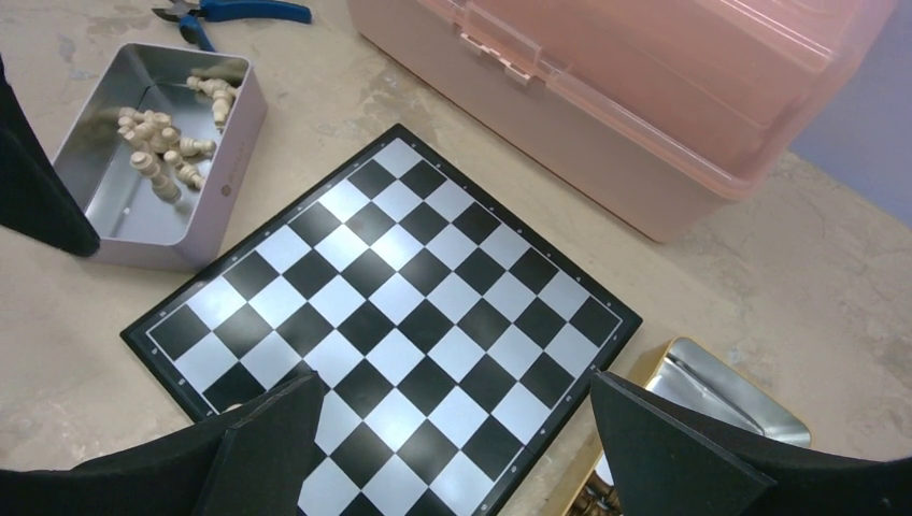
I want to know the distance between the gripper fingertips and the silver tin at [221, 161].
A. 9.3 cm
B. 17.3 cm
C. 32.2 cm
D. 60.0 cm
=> C.
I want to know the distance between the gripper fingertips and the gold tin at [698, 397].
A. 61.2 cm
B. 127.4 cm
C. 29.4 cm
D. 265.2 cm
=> C.
